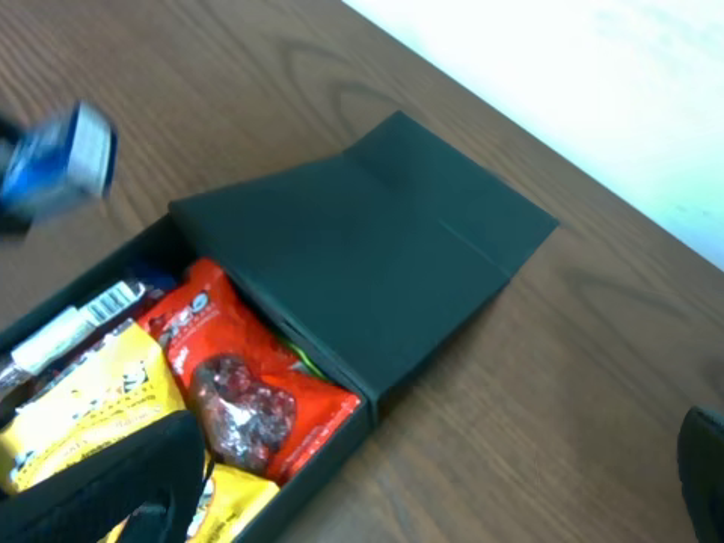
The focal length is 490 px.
> If the next step is grabbing the yellow packet at (113, 394), which way, right or left in the camera image, should the gripper head?
left
> If the robot turns its camera a little to the left, does the yellow packet at (113, 394) move toward the middle of the view?
yes
